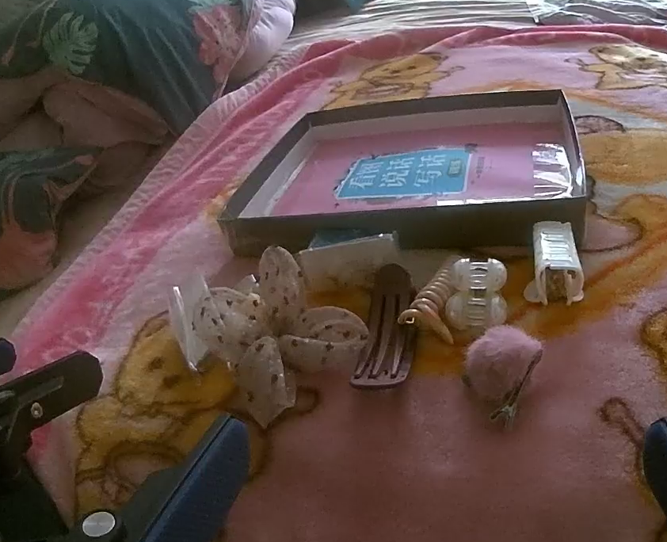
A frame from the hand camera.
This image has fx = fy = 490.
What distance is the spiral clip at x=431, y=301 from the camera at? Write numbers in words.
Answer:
twenty-nine centimetres
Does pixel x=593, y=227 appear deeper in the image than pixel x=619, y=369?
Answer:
yes
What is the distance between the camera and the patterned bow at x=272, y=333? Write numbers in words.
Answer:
thirty centimetres
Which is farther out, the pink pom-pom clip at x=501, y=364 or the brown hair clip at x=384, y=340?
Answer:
the brown hair clip
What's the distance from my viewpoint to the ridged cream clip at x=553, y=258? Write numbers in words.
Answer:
twenty-six centimetres
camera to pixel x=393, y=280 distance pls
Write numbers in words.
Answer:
thirty-two centimetres
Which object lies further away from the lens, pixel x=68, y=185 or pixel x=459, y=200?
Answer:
pixel x=68, y=185
